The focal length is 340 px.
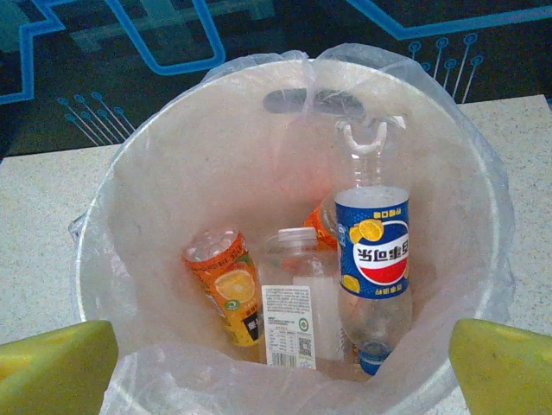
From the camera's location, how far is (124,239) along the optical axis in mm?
263

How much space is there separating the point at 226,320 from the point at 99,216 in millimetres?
177

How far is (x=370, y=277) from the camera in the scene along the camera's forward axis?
0.265 m

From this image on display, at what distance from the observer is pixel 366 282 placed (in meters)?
0.268

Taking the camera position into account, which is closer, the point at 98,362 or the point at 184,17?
the point at 98,362

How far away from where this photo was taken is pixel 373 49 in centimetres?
23.9

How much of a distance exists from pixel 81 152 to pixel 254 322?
0.597 m

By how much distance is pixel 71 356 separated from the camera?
75mm

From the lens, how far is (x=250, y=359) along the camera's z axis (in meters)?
0.374

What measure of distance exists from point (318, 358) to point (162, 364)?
17.2 cm

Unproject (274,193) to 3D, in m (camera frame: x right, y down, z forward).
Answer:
(-0.002, -0.017, 0.411)

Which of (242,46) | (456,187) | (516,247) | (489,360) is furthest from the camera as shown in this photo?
(242,46)

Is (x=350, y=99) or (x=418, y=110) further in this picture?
(x=350, y=99)

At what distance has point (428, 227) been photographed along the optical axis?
0.267 m

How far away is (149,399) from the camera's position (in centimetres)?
17.0

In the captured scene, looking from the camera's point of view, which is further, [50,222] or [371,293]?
[50,222]

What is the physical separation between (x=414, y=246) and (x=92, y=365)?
26.2 cm

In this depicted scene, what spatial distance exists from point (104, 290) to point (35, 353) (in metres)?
0.165

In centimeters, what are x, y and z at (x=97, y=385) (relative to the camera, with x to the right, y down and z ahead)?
(-4.6, 4.5, 8.5)

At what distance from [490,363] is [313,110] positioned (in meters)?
0.248

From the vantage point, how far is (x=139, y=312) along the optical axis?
0.233m

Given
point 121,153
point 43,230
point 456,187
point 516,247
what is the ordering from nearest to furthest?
point 456,187 → point 121,153 → point 516,247 → point 43,230

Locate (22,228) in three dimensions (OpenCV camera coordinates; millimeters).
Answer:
(-501, 42, 663)
